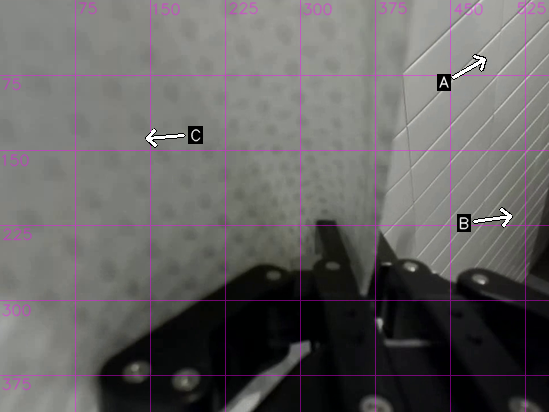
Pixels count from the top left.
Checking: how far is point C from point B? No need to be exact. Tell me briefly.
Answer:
Looks like 111 cm.
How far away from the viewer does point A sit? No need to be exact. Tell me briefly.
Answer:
Looks like 62 cm.
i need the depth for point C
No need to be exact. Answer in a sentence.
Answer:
Its depth is about 12 cm.
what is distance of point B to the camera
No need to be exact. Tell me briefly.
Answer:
About 104 cm from the camera.
